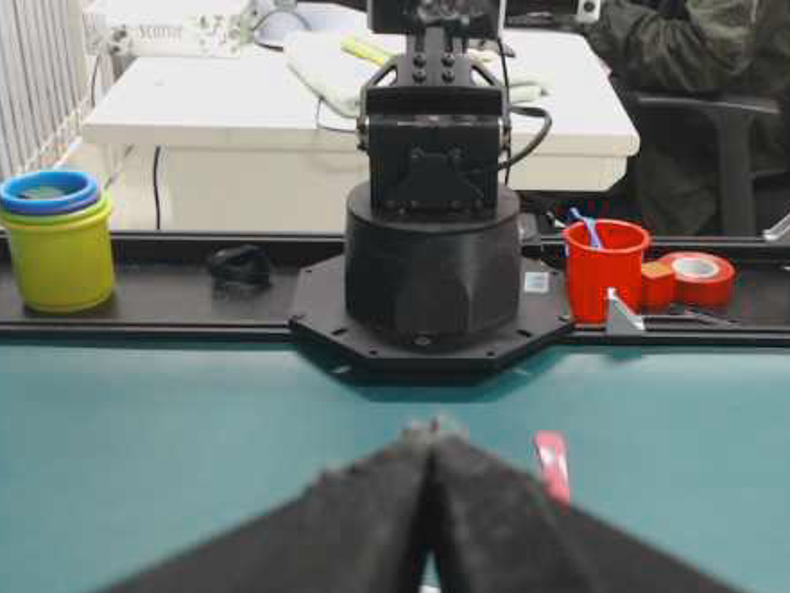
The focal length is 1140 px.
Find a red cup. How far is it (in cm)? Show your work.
Pixel: (606, 269)
Opposite edges: (566, 272), (640, 272)
Span in pixels = 640 - 566 = 74 px
Real span ~ 5.4 cm
Distance from the camera = focal length * real span / span in pixels = 1140 * 5.4 / 74 = 83.2 cm
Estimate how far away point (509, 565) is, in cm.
7.6
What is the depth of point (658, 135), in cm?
180.1
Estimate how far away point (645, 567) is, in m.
0.07
